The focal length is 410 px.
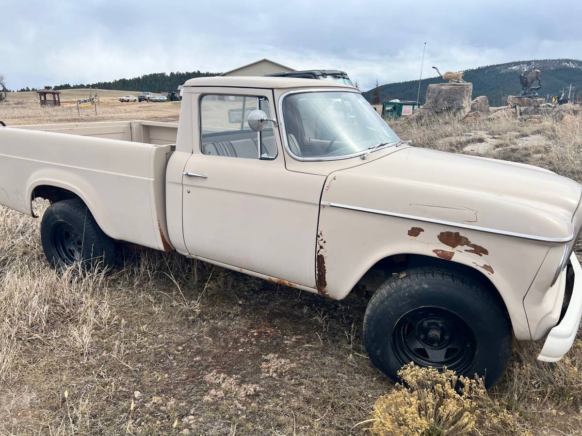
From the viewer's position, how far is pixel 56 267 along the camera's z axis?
3979mm

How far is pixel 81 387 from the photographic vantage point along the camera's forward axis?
8.66ft

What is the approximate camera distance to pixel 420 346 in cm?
261

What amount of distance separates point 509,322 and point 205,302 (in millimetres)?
2394

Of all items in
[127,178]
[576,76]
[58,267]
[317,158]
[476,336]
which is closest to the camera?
[476,336]

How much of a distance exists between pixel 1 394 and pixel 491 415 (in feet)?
9.61

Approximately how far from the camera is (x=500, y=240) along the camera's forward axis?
2176 mm

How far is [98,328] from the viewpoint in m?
3.28

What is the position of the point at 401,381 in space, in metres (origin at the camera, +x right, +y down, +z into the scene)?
(0.68, 1.01, 2.56)

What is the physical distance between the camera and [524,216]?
2.13 m

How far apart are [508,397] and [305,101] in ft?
7.60

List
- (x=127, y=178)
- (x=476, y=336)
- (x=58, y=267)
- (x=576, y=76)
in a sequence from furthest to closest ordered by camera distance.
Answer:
(x=576, y=76), (x=58, y=267), (x=127, y=178), (x=476, y=336)

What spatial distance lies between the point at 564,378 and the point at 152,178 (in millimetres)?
3143

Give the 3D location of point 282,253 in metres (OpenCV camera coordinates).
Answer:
(-0.06, 0.24, 2.83)

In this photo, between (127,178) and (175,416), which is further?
(127,178)

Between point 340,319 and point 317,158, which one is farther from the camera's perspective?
point 340,319

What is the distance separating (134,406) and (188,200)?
1.44 m

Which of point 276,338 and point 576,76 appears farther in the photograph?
point 576,76

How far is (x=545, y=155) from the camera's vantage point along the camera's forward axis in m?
7.17

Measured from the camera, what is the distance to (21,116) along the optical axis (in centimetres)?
2580

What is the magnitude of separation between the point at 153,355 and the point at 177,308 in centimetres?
64

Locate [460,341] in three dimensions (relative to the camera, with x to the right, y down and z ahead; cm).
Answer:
(102, 74, 250)

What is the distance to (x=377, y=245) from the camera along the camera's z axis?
2.49m
